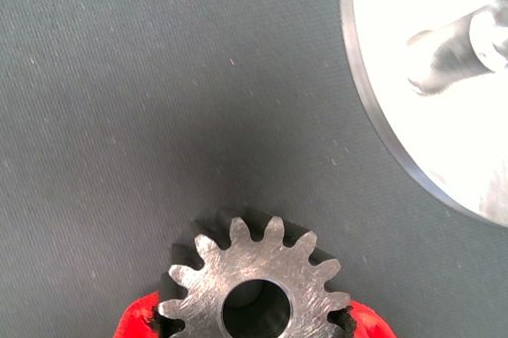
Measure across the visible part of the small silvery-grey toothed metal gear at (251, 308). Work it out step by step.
Real size: about 3.7 cm
Opposite edges: (187, 290), (341, 335)
Size in the image = sqrt((341 - 187)^2 + (335 - 290)^2) = 160 px
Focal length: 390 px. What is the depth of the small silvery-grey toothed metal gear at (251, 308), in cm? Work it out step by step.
Depth = focal length * real size / size in the image = 390 * 3.7 / 160 = 9.0 cm
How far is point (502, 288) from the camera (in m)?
0.123
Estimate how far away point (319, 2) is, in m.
0.104
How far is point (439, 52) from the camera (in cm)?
9.0
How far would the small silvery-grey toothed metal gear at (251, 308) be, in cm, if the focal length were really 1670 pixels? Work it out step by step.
Depth = focal length * real size / size in the image = 1670 * 3.7 / 160 = 38.6 cm
